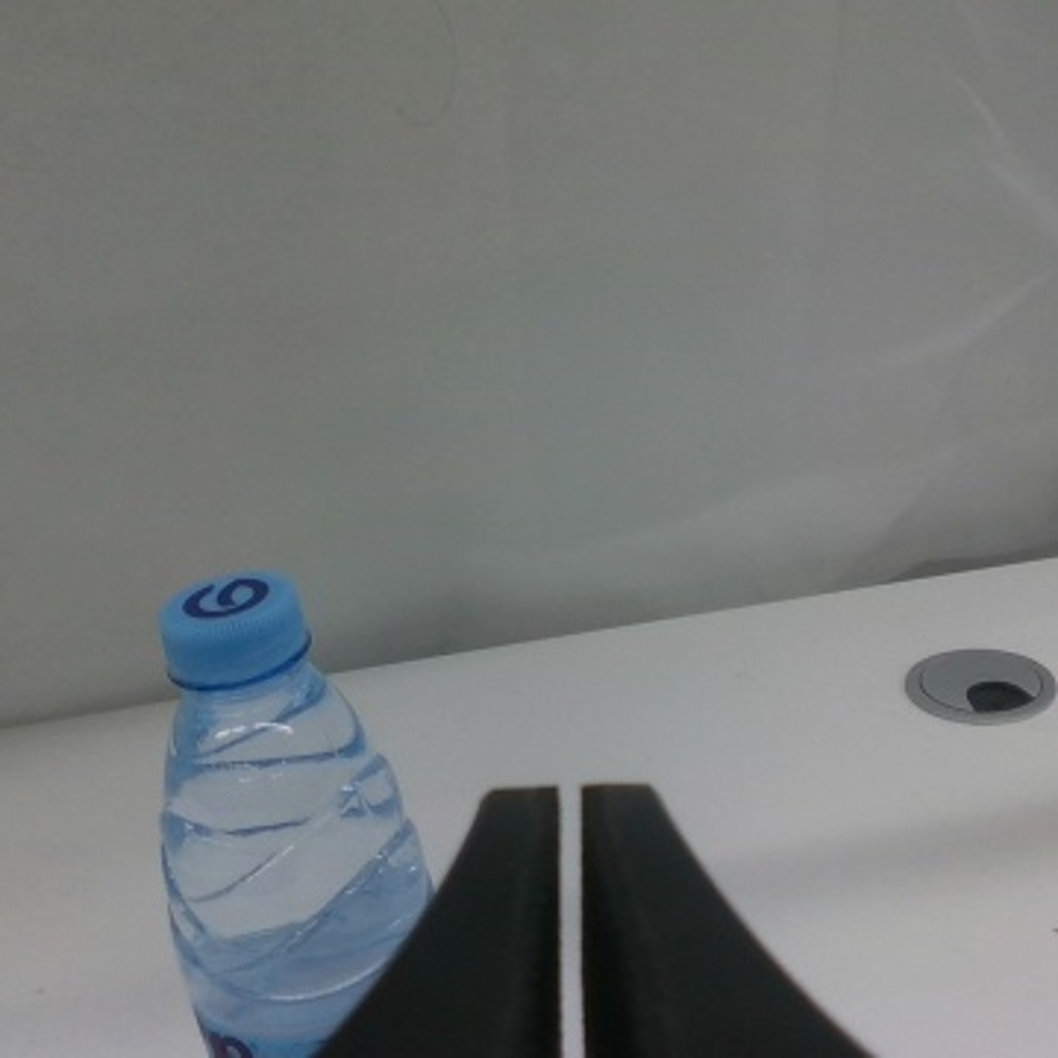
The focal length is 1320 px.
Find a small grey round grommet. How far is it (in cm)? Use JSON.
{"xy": [971, 686], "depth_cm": 53.2}
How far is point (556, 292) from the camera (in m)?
0.575
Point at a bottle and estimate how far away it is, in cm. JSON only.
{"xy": [298, 883], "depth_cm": 28.9}
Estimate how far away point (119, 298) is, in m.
0.548
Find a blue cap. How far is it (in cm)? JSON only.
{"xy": [230, 621], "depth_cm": 27.5}
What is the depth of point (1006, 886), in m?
0.414
